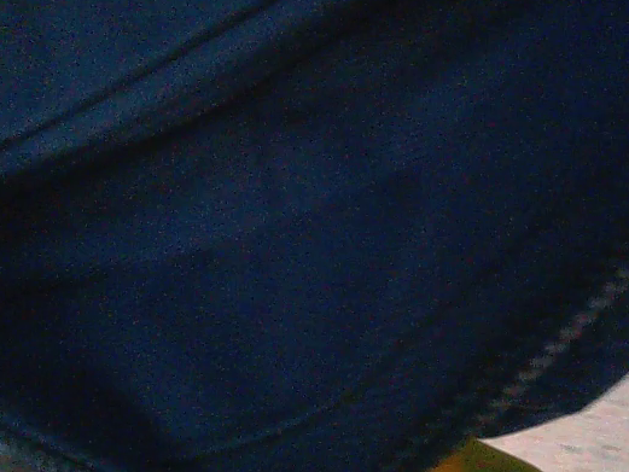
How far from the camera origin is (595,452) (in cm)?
14.5

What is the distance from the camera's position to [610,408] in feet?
0.465

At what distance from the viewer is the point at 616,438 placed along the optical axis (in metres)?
0.142

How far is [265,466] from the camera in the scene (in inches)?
2.79

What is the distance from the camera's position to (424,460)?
0.225 feet

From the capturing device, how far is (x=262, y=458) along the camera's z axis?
71 millimetres

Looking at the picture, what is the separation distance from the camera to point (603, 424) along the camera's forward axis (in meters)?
0.143
